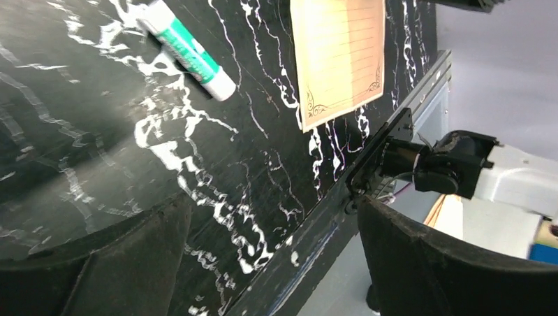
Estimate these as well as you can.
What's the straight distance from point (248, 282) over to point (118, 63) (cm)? 25.2 centimeters
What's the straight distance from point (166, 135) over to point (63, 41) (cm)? 8.6 centimeters
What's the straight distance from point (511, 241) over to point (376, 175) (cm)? 246.6 centimeters
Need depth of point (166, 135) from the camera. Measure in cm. 23.2 centimeters
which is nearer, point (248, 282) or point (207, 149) point (207, 149)
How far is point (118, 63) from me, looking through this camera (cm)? 19.8 centimeters
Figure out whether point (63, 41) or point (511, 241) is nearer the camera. point (63, 41)
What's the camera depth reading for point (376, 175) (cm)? 48.2 centimeters
